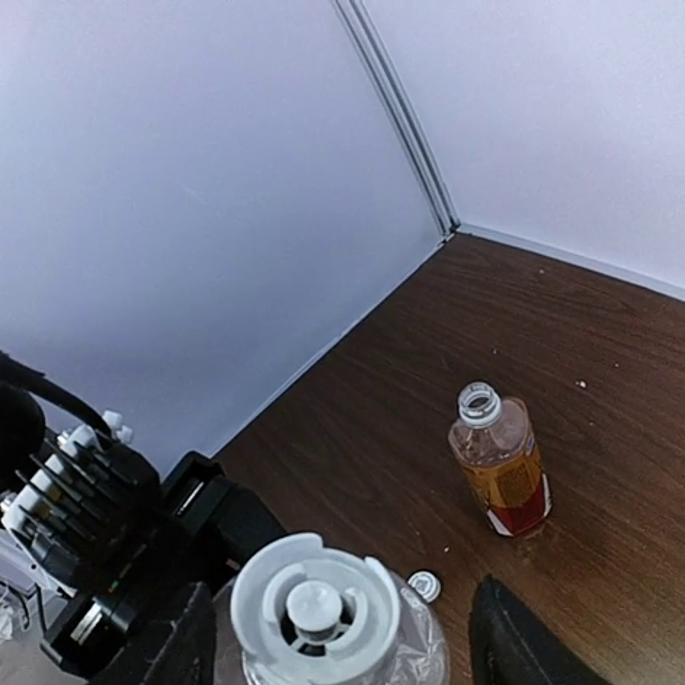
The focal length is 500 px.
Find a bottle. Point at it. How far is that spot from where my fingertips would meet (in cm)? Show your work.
Where the fingertips would meet: pixel (342, 610), depth ≈ 9.2 cm
Bottle: pixel (493, 442), depth ≈ 34.8 cm
Ahead = object depth − fingertip depth = 34.8 − 9.2 = 25.6 cm
Right of the fingertips ≈ 11.6 cm
Down from the fingertips ≈ 1.7 cm
Distance = √(ahead² + right² + down²) = √(25.6² + 11.6² + 1.7²) = 28.2 cm
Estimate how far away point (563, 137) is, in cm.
53.4
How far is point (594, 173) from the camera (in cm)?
53.4
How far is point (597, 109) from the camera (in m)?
0.46
